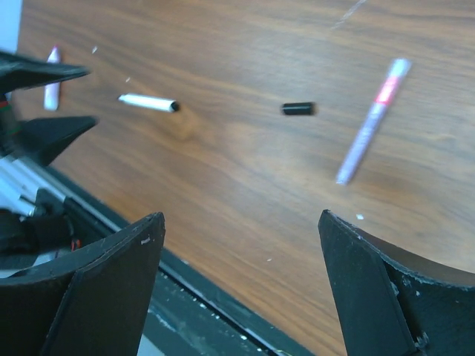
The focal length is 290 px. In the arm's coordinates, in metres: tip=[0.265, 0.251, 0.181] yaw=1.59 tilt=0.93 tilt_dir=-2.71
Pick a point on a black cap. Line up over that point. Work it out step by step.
Black cap: at (291, 107)
Spot straight below the gripper: (321, 192)
Gap right in the picture ≈ -0.028 m
Gap up in the picture ≈ 0.086 m
Picture right, in the arm's axes = (cos(yaw), sin(yaw)) = (cos(1.59), sin(1.59)) = (-0.019, 1.000)
Picture up, in the arm's axes = (-sin(yaw), cos(yaw)) = (-1.000, -0.019)
Move = gap right * picture right + gap up * picture up = -0.028 * (-0.019, 1.000) + 0.086 * (-1.000, -0.019) = (-0.085, -0.030) m
Target = tip + move = (0.265, 0.251) + (-0.085, -0.030) = (0.180, 0.221) m
Distance to move = sqrt((-0.085)^2 + (-0.030)^2) = 0.090 m
Lined up to begin with (within 0.02 m)? 0.090 >= 0.02, so no
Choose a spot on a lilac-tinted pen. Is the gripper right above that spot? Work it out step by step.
Lilac-tinted pen: at (399, 67)
Spot straight below the gripper: (321, 192)
Gap right in the picture ≈ 0.069 m
Gap up in the picture ≈ 0.112 m
Picture right, in the arm's axes = (cos(yaw), sin(yaw)) = (cos(1.59), sin(1.59)) = (-0.019, 1.000)
Picture up, in the arm's axes = (-sin(yaw), cos(yaw)) = (-1.000, -0.019)
Move = gap right * picture right + gap up * picture up = 0.069 * (-0.019, 1.000) + 0.112 * (-1.000, -0.019) = (-0.113, 0.067) m
Target = tip + move = (0.265, 0.251) + (-0.113, 0.067) = (0.152, 0.318) m
Distance to move = sqrt((-0.113)^2 + 0.067^2) = 0.131 m
Lined up (within 0.02 m)? 0.131 >= 0.02, so no
